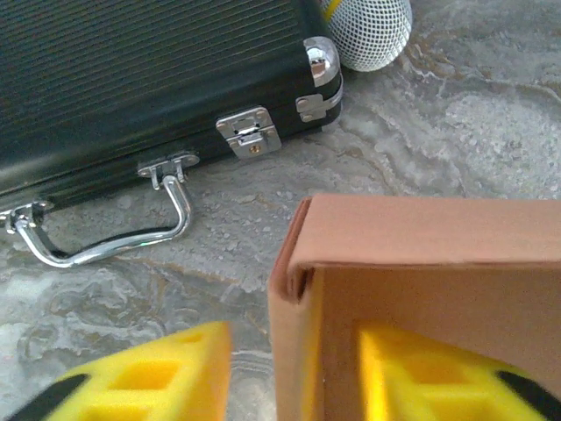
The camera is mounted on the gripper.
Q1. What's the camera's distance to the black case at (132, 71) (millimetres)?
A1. Approximately 171 millimetres

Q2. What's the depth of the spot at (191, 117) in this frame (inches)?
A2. Approximately 7 inches

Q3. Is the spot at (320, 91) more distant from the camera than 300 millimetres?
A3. No

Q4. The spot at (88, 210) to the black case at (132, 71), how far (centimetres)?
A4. Approximately 11 centimetres

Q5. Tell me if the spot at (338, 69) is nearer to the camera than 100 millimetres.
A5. No

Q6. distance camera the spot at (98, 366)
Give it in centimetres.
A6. Approximately 7 centimetres

